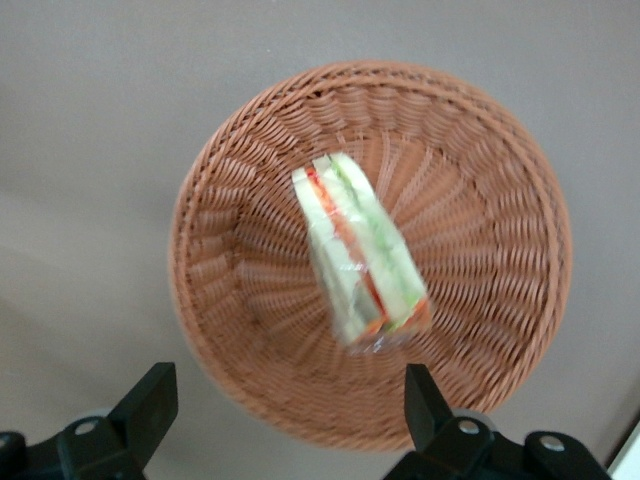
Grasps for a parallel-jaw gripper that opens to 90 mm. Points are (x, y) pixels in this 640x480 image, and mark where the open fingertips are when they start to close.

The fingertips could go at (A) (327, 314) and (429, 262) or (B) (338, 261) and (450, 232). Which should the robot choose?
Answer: A

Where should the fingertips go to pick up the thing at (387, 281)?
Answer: [[318, 283], [430, 256]]

